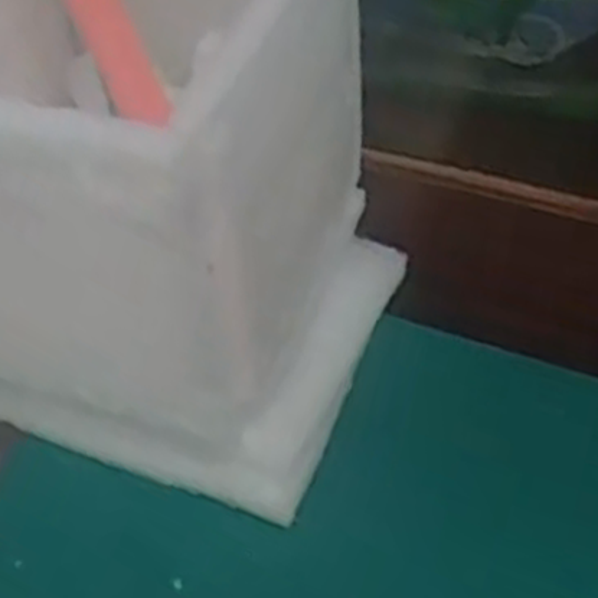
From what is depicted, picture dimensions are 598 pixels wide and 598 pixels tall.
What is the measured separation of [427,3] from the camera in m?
0.766

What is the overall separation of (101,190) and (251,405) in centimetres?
17.4

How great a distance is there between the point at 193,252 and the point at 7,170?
3.91 inches

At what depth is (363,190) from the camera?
76.7cm

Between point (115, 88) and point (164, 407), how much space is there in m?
0.185

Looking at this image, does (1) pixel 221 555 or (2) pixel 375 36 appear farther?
(2) pixel 375 36

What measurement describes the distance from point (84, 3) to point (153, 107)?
67mm

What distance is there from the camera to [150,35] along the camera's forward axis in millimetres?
675

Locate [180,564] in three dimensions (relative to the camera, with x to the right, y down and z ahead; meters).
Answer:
(-0.072, 0.162, 0.702)

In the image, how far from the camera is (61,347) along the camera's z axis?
655 mm

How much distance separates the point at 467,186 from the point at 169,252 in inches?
10.25

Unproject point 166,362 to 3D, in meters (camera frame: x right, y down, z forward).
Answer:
(-0.074, 0.035, 0.636)

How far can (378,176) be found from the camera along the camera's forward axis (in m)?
0.773

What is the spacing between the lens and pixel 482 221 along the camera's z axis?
2.513 feet

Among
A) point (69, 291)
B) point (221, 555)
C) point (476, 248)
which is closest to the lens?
point (69, 291)

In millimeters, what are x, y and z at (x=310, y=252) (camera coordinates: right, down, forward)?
(7, -29, 710)

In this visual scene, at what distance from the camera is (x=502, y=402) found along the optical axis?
0.785 meters

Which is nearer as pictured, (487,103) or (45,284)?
(45,284)

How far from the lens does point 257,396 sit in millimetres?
652

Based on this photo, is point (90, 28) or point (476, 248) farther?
point (476, 248)

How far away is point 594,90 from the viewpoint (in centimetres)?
82.0

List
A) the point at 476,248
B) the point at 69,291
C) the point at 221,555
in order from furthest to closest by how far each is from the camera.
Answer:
the point at 476,248
the point at 221,555
the point at 69,291

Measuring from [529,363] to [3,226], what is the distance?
375 mm
